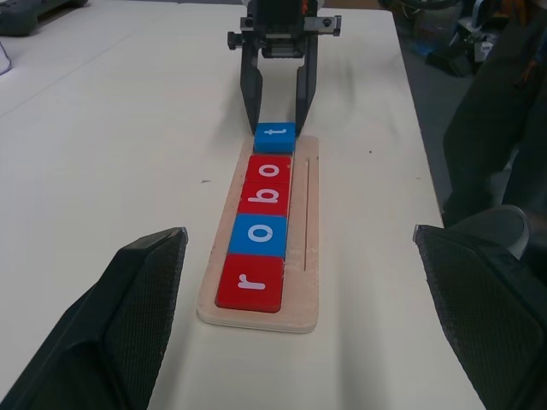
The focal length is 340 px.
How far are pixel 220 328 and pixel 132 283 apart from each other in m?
0.112

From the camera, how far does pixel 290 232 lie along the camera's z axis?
0.207 meters

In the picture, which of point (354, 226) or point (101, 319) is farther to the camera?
point (354, 226)

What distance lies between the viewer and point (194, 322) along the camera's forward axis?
172 millimetres

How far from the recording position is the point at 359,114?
326 millimetres

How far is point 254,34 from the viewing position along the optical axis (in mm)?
261

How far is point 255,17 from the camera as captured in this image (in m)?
0.251

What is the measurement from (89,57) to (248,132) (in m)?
0.288

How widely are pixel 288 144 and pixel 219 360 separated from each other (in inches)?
6.33

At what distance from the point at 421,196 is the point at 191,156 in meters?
0.181

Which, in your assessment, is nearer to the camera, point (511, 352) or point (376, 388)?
point (511, 352)

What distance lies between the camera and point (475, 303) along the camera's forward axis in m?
0.074

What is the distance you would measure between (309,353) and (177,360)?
6.3 cm

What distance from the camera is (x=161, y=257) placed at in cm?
8.3

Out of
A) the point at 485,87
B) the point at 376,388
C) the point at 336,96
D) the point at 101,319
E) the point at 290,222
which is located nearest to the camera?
the point at 101,319

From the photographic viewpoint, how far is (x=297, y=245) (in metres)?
0.201

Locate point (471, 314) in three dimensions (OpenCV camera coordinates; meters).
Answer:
(0.045, 0.024, 0.076)

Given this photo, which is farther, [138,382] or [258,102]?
[258,102]

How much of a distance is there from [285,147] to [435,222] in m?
0.119

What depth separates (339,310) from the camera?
176 millimetres

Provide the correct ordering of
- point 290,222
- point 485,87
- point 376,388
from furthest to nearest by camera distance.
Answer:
point 485,87 → point 290,222 → point 376,388

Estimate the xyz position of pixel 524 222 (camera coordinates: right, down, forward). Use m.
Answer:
(0.240, 0.015, 0.319)

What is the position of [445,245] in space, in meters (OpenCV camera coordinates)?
(0.044, 0.010, 0.086)
